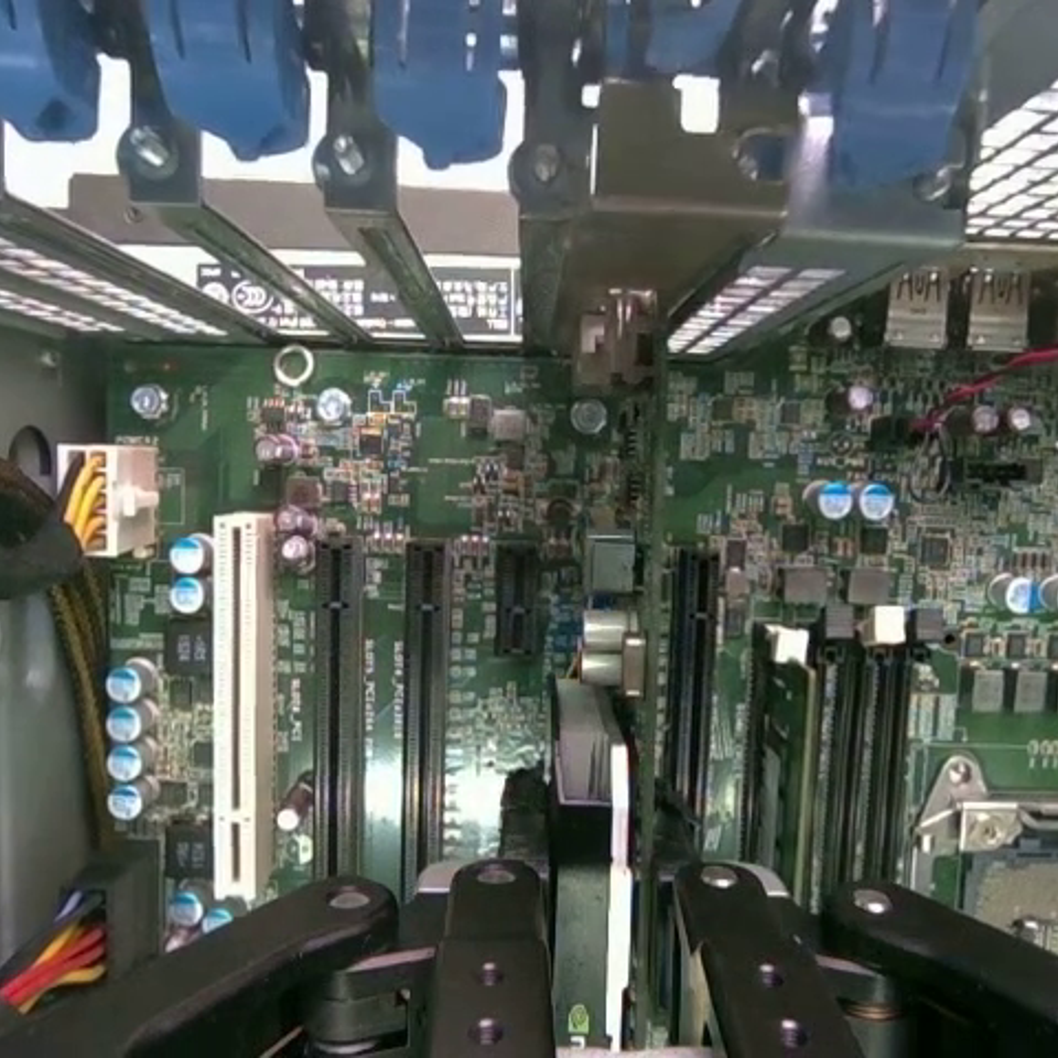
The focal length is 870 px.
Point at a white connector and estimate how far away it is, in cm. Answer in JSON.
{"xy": [243, 682], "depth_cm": 19.2}
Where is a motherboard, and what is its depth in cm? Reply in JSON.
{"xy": [461, 439], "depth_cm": 20.0}
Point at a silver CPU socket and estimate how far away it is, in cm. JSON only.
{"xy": [1050, 882], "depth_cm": 21.0}
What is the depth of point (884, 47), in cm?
7.5
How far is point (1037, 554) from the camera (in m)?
0.205
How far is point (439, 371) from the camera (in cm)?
19.8
